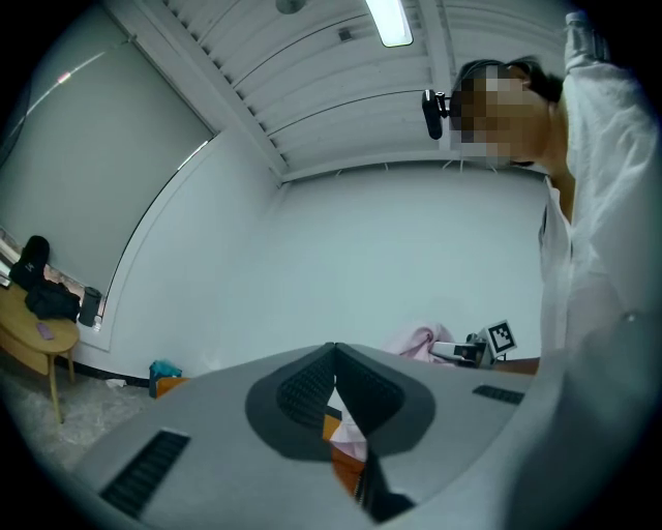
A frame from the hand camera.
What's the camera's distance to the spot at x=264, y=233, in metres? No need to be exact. 1.62 metres.
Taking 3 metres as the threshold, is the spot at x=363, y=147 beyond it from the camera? Nope.
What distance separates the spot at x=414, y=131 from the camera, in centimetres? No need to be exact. 108 centimetres.
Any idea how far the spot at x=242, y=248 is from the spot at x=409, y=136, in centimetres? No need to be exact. 203 centimetres.
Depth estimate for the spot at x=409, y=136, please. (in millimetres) 1134 millimetres.
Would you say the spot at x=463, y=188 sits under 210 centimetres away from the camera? Yep.
